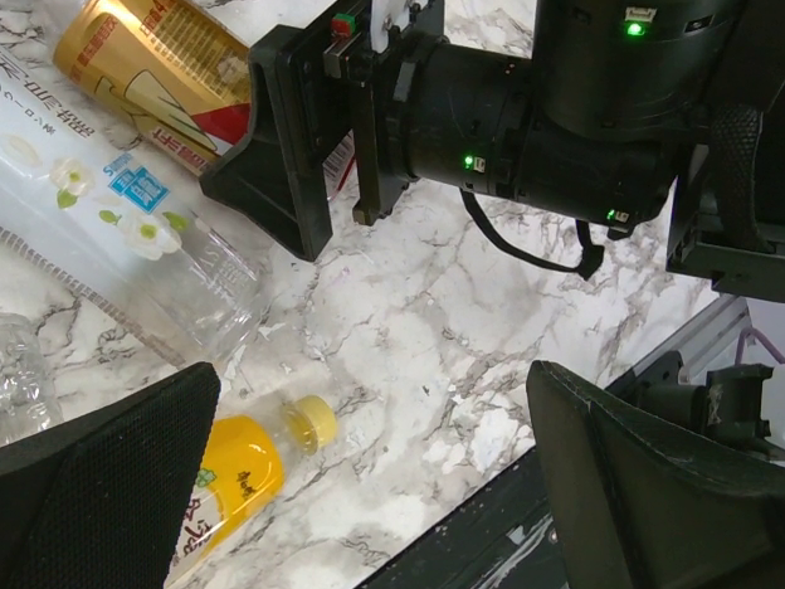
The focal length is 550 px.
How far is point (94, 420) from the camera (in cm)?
9.9
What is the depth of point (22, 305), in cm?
25.3
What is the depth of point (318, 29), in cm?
18.8
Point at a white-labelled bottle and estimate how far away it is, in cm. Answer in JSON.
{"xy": [48, 185], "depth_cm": 21.0}
